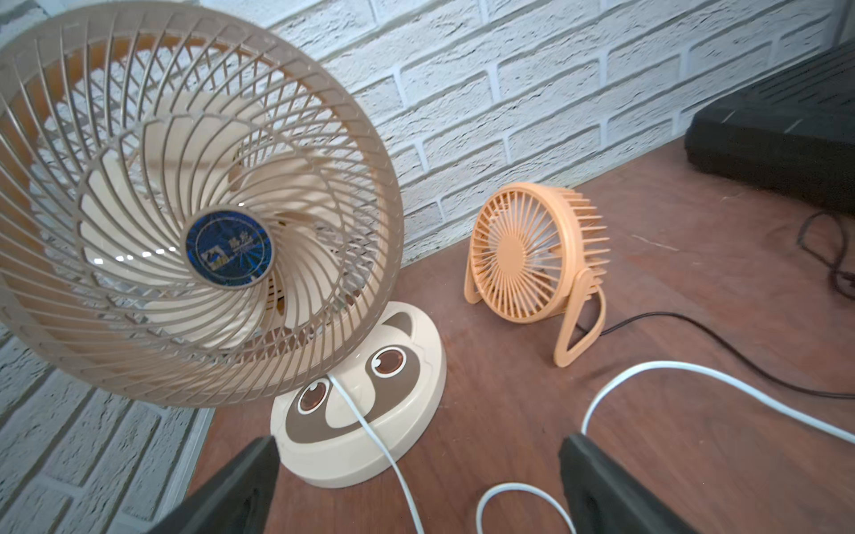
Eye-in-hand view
- From the camera, how far is the big beige desk fan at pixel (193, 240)?
- 178 millimetres
- What left/right and up/down correction puts the big beige desk fan dead ahead of the jaws?
- left 136 millimetres; up 24 millimetres
